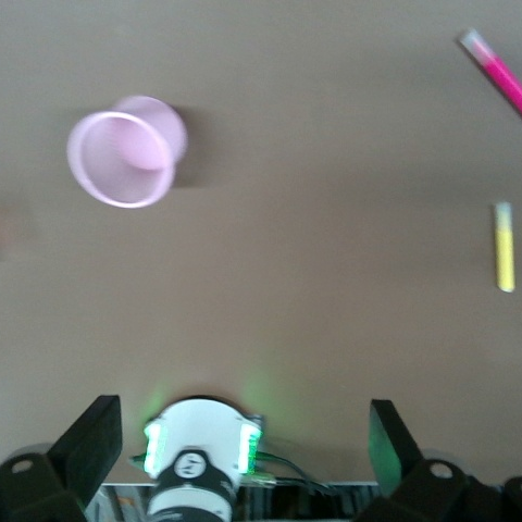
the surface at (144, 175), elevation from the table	0.021m.
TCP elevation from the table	0.367m.
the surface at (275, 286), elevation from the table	0.000m.
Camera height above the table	0.476m.
